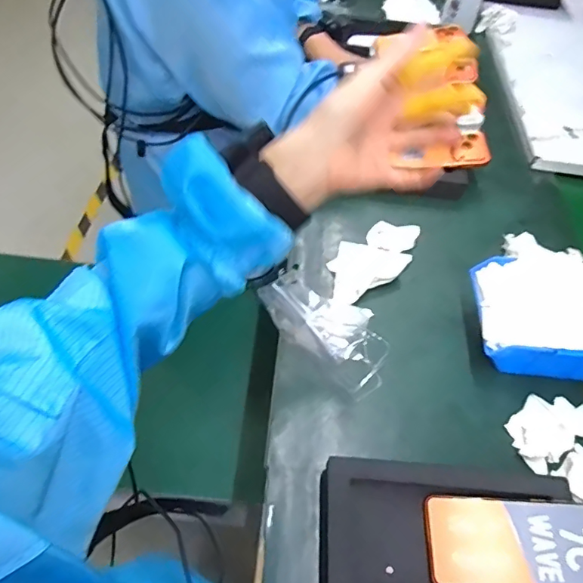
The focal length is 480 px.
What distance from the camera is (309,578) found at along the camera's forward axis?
406 millimetres

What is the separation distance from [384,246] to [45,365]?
46.6 centimetres

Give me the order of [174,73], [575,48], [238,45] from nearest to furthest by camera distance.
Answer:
[238,45]
[174,73]
[575,48]

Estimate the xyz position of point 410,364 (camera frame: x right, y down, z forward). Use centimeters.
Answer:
(13.1, 8.2, 54.3)

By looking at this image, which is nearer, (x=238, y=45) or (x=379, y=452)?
(x=379, y=452)

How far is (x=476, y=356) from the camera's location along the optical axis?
1.824ft

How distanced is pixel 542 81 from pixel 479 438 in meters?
0.694

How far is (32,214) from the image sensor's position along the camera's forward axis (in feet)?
6.614

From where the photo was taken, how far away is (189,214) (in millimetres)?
335

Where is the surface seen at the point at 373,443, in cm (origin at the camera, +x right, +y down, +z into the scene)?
(8.0, 15.1, 47.6)

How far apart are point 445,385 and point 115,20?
63.4cm

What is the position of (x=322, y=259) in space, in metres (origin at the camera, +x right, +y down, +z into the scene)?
(0.038, -0.040, 0.621)

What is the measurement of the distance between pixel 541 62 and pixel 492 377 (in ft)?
2.221

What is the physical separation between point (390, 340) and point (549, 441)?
18.4 cm

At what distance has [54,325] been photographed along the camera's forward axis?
0.303 metres

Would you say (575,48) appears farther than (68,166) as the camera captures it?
No

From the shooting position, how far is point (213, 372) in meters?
0.815

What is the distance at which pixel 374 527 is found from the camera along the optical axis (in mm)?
422

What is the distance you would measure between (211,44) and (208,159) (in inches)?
14.48

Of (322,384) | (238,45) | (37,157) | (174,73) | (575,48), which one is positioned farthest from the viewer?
(37,157)

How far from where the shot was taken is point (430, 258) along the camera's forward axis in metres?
0.636

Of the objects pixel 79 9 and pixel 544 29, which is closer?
pixel 79 9

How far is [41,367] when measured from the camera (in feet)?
0.878
